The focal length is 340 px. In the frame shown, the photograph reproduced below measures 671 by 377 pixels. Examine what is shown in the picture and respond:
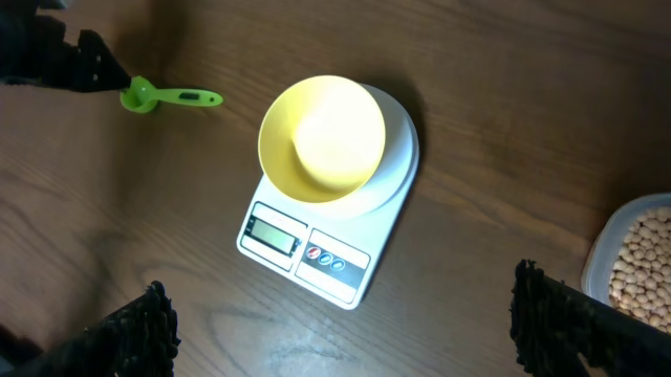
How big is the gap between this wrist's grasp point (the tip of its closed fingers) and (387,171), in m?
0.244

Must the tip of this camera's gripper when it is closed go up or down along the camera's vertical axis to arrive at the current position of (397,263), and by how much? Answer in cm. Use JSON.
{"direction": "down", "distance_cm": 4.4}

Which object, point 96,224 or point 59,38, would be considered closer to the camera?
point 59,38

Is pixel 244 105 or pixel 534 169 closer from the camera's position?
pixel 534 169

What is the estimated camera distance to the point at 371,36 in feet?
1.305

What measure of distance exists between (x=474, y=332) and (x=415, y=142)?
0.626 feet

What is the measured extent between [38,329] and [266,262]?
35.9cm

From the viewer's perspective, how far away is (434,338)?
0.330 metres

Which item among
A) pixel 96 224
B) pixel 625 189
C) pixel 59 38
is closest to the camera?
pixel 625 189

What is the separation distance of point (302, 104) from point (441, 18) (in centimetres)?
19.1

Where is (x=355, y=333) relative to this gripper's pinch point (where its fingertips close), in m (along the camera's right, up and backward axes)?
(0.024, -0.117, -0.255)

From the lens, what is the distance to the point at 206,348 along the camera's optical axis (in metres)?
0.391

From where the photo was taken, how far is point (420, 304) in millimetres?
338

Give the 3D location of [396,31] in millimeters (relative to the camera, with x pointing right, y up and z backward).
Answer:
(74, 178, -390)

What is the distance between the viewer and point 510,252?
0.325 m

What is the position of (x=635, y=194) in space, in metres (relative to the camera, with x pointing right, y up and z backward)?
(0.275, -0.007, -0.305)

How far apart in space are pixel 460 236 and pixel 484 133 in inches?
4.26

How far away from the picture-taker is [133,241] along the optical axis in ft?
1.444

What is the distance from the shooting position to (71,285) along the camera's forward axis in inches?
17.95

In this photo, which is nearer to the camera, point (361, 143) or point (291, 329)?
point (361, 143)

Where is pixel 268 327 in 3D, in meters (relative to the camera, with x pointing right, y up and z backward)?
(-0.070, -0.156, -0.375)

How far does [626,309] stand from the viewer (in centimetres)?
24.5

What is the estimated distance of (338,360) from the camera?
35.0cm

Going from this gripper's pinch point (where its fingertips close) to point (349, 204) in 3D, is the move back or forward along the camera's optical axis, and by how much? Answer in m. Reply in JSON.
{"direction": "forward", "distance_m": 0.239}

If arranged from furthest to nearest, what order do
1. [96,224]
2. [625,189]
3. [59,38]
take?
[96,224]
[59,38]
[625,189]

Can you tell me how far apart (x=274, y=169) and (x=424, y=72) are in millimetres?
197

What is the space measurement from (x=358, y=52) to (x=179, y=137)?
25.3 centimetres
